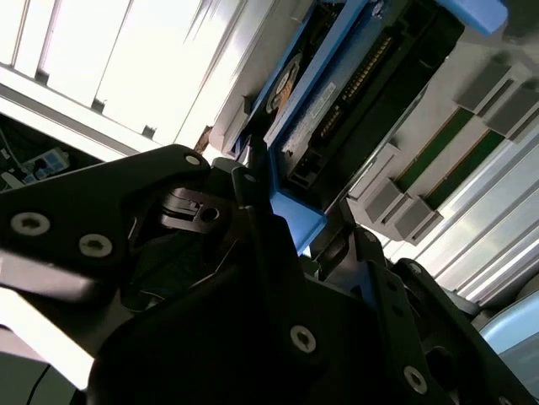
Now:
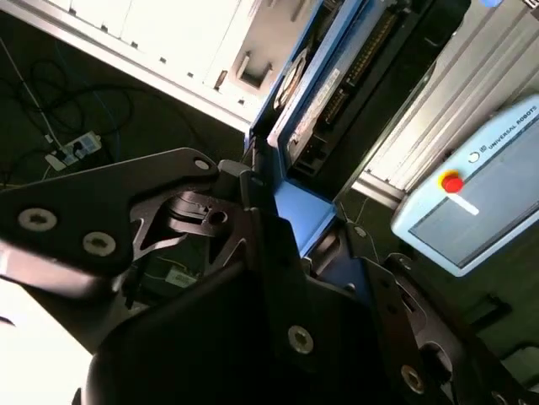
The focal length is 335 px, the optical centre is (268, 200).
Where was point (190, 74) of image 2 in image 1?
[149, 132]
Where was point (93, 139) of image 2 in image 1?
[59, 157]
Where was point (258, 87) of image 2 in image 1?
hidden
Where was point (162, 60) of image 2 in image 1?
[97, 106]
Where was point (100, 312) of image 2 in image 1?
on the gripper
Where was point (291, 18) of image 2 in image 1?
hidden
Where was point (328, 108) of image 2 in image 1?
moved
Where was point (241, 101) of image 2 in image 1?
hidden
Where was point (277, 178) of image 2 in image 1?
moved
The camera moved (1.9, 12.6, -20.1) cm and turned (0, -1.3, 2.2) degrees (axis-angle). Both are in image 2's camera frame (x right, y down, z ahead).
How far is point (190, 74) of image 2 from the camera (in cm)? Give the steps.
Match in image 1: (149, 132)
Lens distortion: small
Without the rotation = (149, 132) rotated by (0, 1.3, -2.2) degrees = (155, 137)
Parallax in y = 137 - 74 = 63 px
Pixels from centre = 137 - 200 = -63 px
Depth = (focal length * move down - pixels from centre * move ahead) / parallax = (335 * 12.6 - (-63) * (-20.1)) / 63 = (4221 - 1266.3) / 63 = 2954.7 / 63 = 46.9 cm
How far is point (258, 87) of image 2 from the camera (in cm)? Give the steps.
Match in image 1: hidden, so can't triangulate
Estimated depth: about 45.6 cm
